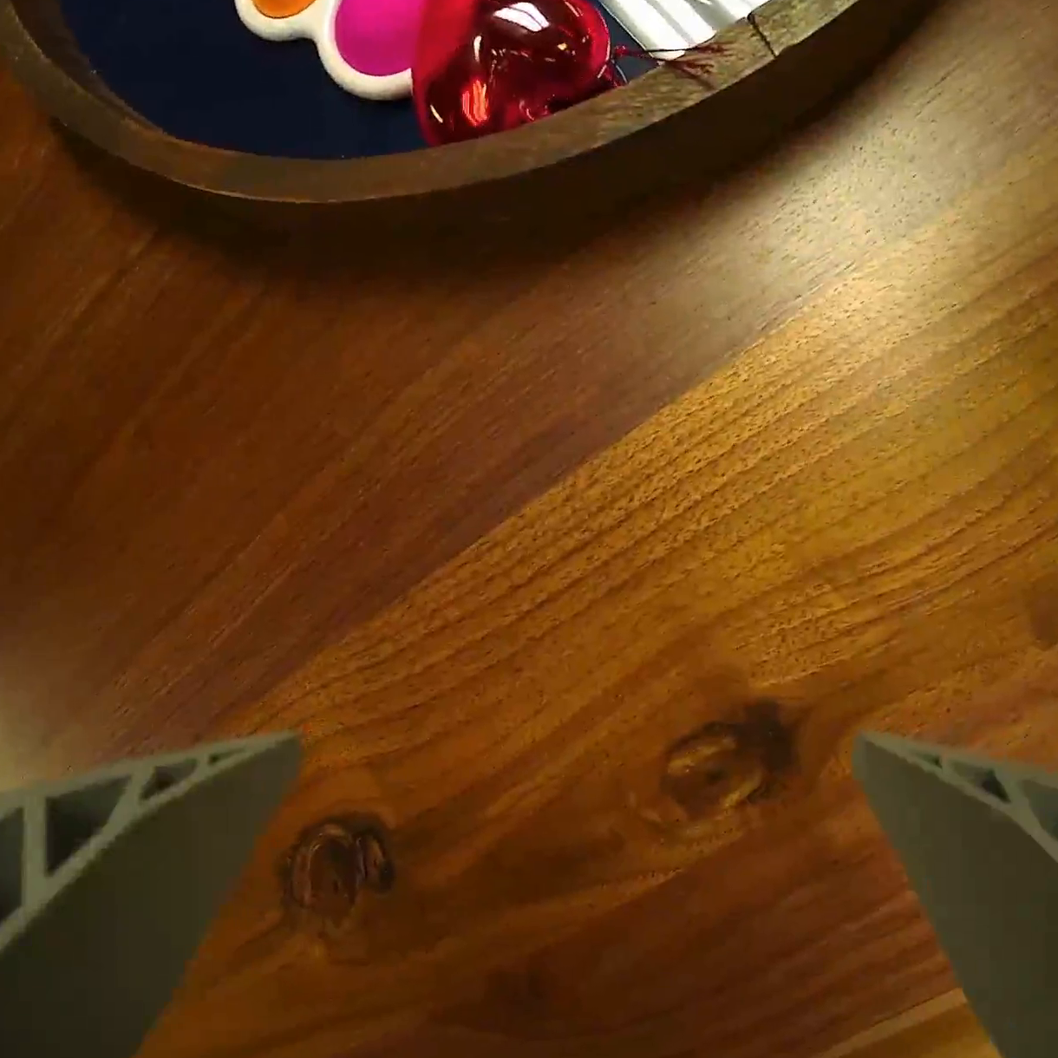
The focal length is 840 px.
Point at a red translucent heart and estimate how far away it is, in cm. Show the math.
Position in the image: (515, 47)
Edges: (412, 64), (602, 18)
Size in pixels = √((602 − 412)² + (64 − 18)²) = 195 px
Physical size ≈ 5.9 cm
Distance = focal length × physical size / size in pixels = 840 × 5.9 / 195 = 25.4 cm
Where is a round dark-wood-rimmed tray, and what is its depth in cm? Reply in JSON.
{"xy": [692, 118], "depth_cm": 22.3}
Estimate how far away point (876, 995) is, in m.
0.250
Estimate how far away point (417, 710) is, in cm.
28.5
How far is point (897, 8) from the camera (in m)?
0.226
